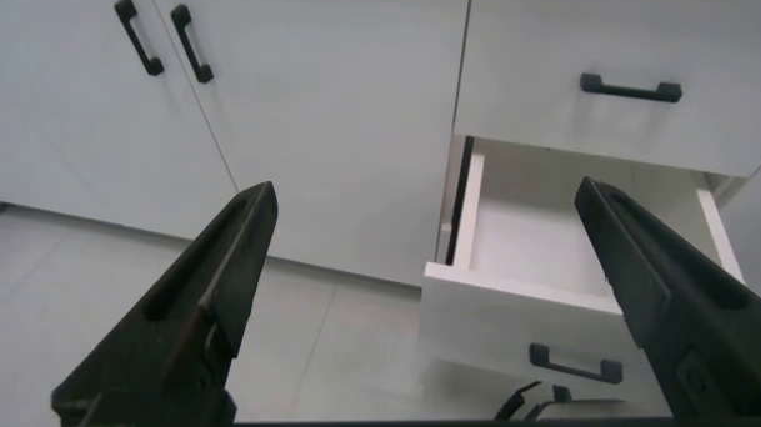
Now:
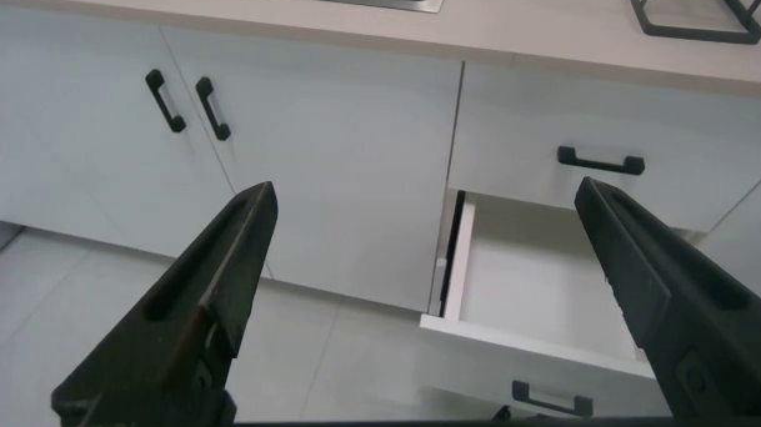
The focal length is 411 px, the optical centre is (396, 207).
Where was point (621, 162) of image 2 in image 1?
[654, 88]
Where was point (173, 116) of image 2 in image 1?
[149, 57]
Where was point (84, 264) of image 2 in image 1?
[66, 244]
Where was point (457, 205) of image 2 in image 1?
[465, 154]
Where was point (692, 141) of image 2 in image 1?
[739, 58]
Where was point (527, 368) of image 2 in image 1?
[547, 326]
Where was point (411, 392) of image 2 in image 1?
[412, 381]
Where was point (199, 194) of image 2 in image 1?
[182, 154]
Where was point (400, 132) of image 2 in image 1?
[401, 65]
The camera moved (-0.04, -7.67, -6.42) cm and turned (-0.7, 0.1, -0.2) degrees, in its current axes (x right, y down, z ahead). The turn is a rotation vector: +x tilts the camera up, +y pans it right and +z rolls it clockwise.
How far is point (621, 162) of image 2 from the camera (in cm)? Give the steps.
Match in image 1: (654, 88)
Lens distortion: small
Corrected for the turn = (654, 88) rotated by (0.7, -0.1, 0.2) degrees = (654, 84)
Parallax in y = 84 - 162 = -78 px
Pixels from centre = 84 - 207 = -123 px
Depth = (focal length * move down - pixels from centre * move ahead) / parallax = (411 * (-7.67) - (-123) * (-6.42)) / (-78) = (-3152.37 - 789.66) / (-78) = -3942.03 / (-78) = 50.5 cm
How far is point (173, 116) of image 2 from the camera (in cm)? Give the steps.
Match in image 1: (149, 57)
Lens distortion: small
Corrected for the turn = (149, 57) rotated by (0.7, -0.1, 0.2) degrees = (147, 50)
Parallax in y = 50 - 116 = -66 px
Pixels from centre = 50 - 207 = -157 px
Depth = (focal length * move down - pixels from centre * move ahead) / parallax = (411 * (-7.67) - (-157) * (-6.42)) / (-66) = (-3152.37 - 1007.94) / (-66) = -4160.31 / (-66) = 63.0 cm
